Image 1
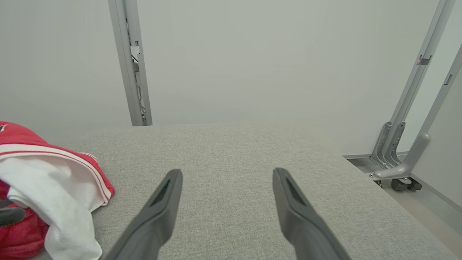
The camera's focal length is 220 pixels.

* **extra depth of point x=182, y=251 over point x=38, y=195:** 0.037 meters.
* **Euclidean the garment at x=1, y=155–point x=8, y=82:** 0.675 meters.
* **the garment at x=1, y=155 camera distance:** 0.170 meters.
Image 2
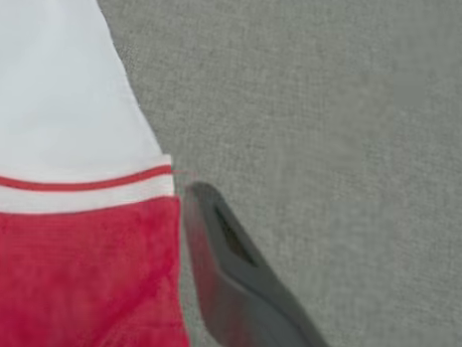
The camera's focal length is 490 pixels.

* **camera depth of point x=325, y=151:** 0.244 meters.
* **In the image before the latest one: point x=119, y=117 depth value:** 0.746 meters.
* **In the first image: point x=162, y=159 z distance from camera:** 0.341 meters.
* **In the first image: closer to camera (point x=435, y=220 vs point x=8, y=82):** Point x=8, y=82.
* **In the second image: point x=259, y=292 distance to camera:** 0.082 meters.
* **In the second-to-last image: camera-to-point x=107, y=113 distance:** 0.731 meters.
